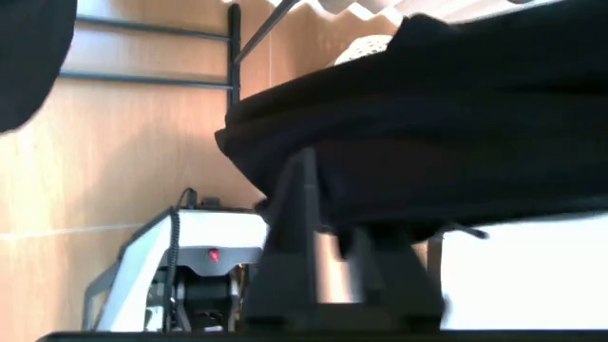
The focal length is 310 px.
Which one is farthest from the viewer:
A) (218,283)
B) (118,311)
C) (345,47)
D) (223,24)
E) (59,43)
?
(345,47)

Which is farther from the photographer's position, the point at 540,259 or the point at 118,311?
the point at 540,259

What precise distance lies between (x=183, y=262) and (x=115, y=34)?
71.0cm

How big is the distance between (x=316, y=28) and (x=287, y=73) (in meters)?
0.220

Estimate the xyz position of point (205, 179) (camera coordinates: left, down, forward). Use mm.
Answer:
(334, 30, 1056)

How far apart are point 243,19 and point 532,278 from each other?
1.354 m

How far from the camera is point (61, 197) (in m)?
0.887

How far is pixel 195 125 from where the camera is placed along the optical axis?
103.2 centimetres

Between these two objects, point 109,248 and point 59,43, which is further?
point 109,248

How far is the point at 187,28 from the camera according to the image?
100.5cm

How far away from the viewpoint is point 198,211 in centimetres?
80.9

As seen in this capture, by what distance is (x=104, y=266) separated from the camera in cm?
94.0

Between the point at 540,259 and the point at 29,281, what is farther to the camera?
the point at 540,259

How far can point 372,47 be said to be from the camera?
1.003 meters

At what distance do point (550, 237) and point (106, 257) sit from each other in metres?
1.435

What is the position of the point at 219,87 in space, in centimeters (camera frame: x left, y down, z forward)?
(28.5, -28.2, 105.5)

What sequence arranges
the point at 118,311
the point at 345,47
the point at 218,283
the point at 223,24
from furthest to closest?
1. the point at 345,47
2. the point at 223,24
3. the point at 218,283
4. the point at 118,311

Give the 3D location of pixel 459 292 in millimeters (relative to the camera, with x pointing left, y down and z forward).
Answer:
(-682, 534, 1344)

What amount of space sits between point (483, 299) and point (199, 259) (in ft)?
3.667

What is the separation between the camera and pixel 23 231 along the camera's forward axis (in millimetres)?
852

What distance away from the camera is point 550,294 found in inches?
40.21

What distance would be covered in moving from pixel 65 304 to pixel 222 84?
2.720 ft

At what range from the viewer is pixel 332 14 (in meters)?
1.212
